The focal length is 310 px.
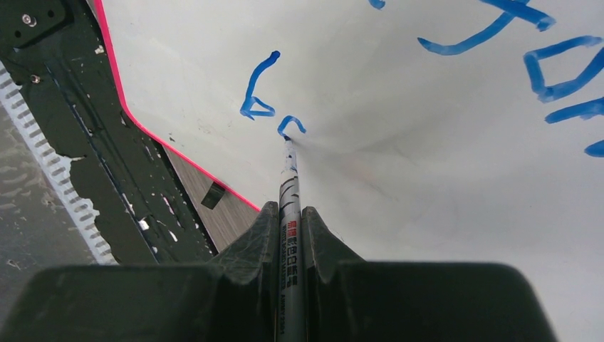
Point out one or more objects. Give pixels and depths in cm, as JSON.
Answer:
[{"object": "board", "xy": [427, 142], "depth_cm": 13.9}, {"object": "grey marker", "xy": [290, 206], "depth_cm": 13.9}, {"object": "part-drawn curve", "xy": [283, 125], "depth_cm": 18.0}]

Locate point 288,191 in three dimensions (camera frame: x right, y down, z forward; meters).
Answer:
(-0.005, 0.008, 0.147)

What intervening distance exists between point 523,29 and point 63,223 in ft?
1.362

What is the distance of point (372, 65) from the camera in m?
0.125

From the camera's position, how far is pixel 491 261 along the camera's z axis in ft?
0.573

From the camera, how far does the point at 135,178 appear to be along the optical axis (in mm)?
317

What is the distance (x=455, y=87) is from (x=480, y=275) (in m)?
0.099

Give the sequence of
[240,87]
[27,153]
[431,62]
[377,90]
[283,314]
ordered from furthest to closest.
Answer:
[27,153], [240,87], [377,90], [431,62], [283,314]

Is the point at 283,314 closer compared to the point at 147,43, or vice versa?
the point at 283,314

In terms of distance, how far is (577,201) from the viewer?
0.123 meters

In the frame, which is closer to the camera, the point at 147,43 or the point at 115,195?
the point at 147,43

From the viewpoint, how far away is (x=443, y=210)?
0.166 m

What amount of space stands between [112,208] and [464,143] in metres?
0.334

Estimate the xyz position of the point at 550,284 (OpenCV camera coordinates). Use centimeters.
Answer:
(13.7, 6.0, 16.6)

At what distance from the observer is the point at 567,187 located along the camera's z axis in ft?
0.397

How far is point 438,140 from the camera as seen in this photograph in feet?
0.442

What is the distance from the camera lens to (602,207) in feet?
0.394

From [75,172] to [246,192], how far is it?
194mm
